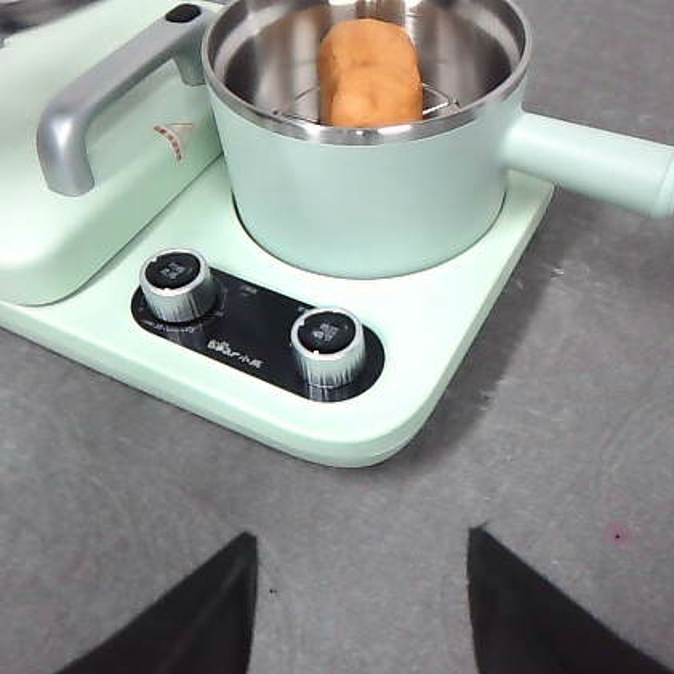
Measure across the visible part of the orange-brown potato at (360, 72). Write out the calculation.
Real size ≈ 4.9 cm
Opposite edges: (319, 75), (418, 70)
Size in the image = √((418 - 319)² + (75 - 70)²) = 99 px
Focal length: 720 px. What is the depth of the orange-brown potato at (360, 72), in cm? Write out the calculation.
Distance from the camera = focal length · real size / size in the image = 720 · 4.9 / 99 = 35.6 cm
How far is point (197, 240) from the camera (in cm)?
39.1
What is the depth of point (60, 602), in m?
0.329
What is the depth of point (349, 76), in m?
0.336
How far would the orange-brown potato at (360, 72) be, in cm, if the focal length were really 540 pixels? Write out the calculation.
Distance from the camera = focal length · real size / size in the image = 540 · 4.9 / 99 = 26.7 cm
